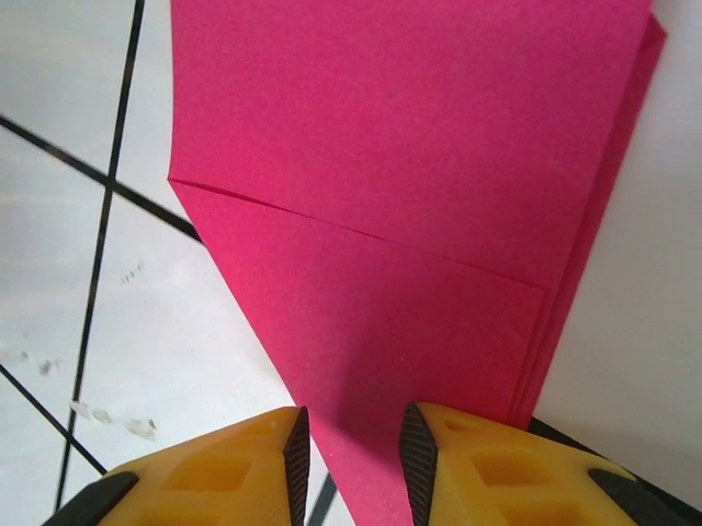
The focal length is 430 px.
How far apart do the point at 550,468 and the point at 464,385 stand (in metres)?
0.023

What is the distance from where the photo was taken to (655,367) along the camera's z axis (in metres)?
0.071

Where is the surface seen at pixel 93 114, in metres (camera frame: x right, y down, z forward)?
(-0.078, -0.047, 0.131)

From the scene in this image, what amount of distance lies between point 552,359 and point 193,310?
92mm

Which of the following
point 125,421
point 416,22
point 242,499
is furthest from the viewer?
point 125,421

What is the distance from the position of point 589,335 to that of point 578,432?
0.018 m

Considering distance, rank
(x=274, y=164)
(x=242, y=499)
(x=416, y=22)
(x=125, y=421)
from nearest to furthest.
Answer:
1. (x=242, y=499)
2. (x=416, y=22)
3. (x=274, y=164)
4. (x=125, y=421)

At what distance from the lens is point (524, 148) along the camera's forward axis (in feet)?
0.240

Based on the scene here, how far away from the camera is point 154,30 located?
11.5 cm

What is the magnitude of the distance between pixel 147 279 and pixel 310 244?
0.201 feet

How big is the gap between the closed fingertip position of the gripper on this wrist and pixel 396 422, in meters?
0.008

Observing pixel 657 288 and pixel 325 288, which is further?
pixel 325 288

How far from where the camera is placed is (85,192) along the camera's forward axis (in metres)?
0.138

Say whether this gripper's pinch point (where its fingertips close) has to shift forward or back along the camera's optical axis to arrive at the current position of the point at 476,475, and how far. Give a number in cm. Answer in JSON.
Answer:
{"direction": "back", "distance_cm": 3.0}

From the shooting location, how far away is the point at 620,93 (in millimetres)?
66

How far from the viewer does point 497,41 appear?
0.238 ft

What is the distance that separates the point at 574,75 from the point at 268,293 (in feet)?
0.252

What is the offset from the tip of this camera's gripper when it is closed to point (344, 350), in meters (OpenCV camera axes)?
(-0.003, -0.016, 0.004)

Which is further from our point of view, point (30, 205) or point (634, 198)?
point (30, 205)

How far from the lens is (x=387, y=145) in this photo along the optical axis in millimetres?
85

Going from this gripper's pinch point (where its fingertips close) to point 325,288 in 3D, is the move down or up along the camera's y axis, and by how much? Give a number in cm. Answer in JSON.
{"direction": "up", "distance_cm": 3.0}

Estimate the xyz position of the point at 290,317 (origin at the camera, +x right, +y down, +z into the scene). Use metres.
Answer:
(-0.014, 0.012, 0.104)

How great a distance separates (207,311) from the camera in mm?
119

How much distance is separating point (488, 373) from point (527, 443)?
0.048 feet

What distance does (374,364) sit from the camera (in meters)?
0.094

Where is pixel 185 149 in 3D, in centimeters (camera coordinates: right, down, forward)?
(-4.3, -3.1, 11.3)

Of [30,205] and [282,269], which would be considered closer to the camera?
[282,269]
